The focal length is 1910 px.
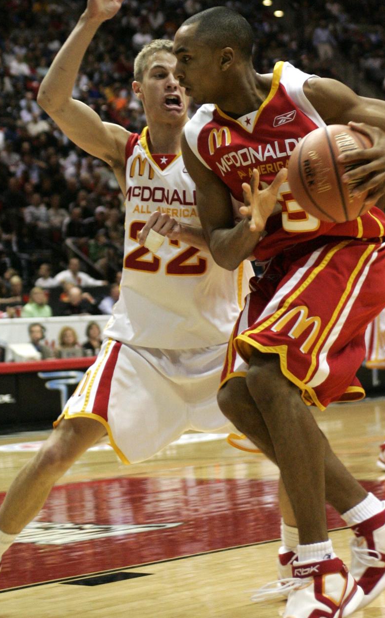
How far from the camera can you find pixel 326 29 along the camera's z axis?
39799 mm

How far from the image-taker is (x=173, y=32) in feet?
118

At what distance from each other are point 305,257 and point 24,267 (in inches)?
760

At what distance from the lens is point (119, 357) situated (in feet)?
21.9

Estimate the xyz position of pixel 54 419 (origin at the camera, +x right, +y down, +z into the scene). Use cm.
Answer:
(-131, 105, 1806)

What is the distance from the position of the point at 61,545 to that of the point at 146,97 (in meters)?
1.99

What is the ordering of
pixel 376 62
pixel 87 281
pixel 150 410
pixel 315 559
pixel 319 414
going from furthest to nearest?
pixel 376 62, pixel 87 281, pixel 319 414, pixel 150 410, pixel 315 559

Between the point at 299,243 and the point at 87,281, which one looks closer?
the point at 299,243

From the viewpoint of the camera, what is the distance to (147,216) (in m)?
6.90

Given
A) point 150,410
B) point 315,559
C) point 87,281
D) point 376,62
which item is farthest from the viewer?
point 376,62

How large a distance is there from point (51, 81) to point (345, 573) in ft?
7.30

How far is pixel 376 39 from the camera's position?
40627 millimetres

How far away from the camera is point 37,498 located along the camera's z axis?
612cm

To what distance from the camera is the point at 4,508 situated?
611cm

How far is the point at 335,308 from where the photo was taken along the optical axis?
17.4 ft

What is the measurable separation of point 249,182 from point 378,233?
0.42 meters

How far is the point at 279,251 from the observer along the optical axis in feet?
18.7

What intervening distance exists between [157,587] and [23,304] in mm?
15144

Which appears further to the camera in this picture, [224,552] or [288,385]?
[224,552]

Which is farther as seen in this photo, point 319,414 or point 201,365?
point 319,414

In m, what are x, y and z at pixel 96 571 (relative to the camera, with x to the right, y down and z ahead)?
(-0.35, 0.95, 6.91)

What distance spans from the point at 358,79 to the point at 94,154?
32575 millimetres

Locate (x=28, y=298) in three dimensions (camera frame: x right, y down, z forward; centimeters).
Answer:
(-188, -12, 2192)
